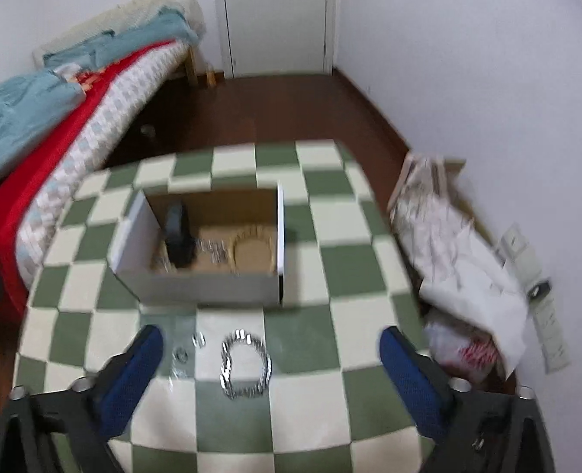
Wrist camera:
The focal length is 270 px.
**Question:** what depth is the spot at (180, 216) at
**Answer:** around 30.2 cm

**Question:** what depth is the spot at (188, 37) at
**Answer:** around 135.8 cm

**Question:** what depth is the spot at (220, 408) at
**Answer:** around 21.7 cm

